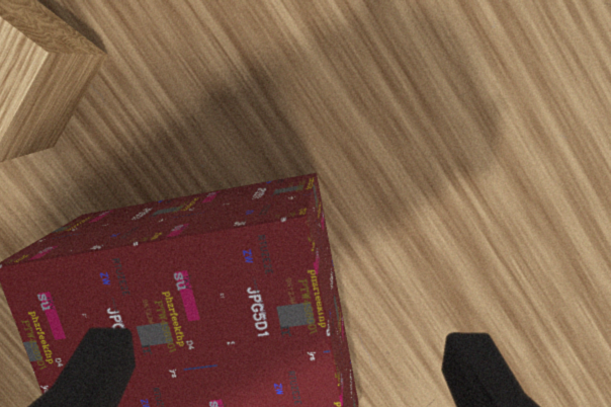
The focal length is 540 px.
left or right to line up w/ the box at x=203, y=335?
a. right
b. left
b. left
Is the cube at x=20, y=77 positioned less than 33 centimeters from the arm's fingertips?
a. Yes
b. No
a. Yes
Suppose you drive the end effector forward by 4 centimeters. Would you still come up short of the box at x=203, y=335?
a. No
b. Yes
b. Yes
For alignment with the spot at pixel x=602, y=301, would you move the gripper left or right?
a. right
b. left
a. right
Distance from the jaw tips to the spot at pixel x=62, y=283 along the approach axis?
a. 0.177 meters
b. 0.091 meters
b. 0.091 meters
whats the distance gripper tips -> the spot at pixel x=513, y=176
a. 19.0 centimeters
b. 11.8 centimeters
a. 19.0 centimeters
